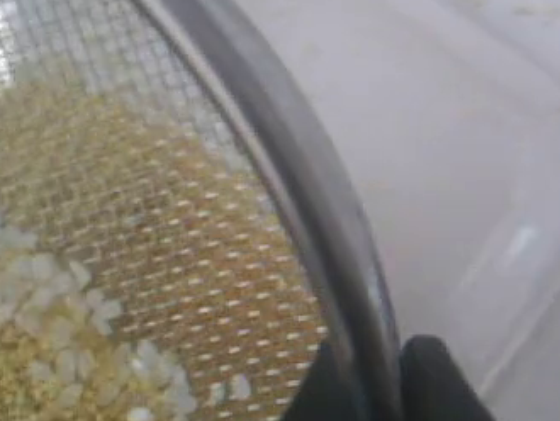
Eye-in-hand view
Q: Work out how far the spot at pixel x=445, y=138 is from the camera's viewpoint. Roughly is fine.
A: 18cm
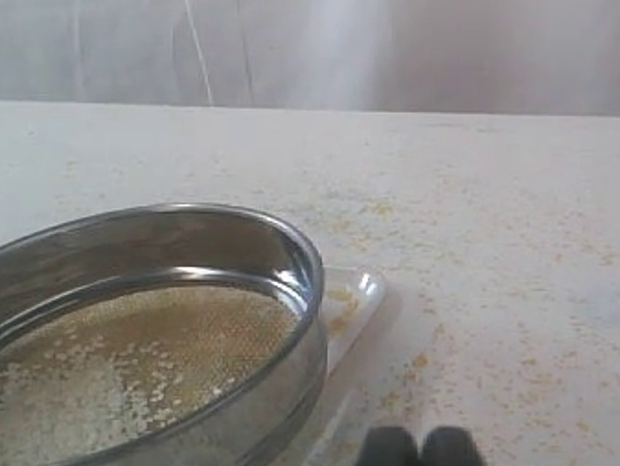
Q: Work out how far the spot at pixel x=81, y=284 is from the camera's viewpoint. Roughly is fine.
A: 52cm
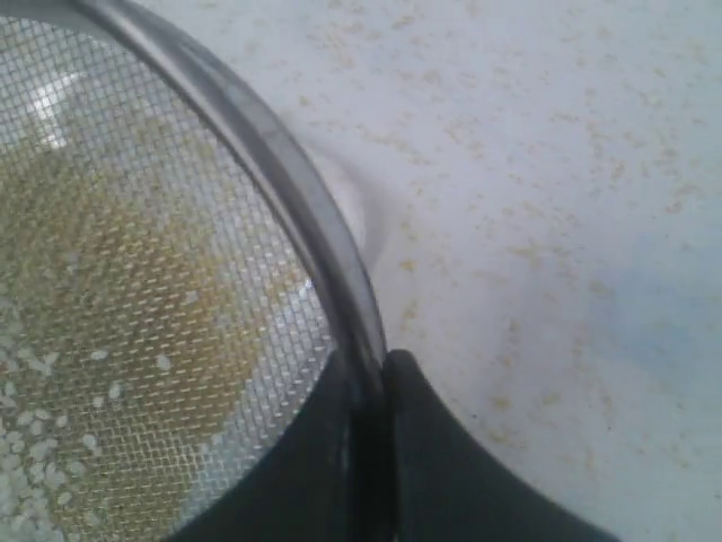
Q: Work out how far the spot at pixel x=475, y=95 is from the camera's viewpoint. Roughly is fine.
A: 21cm
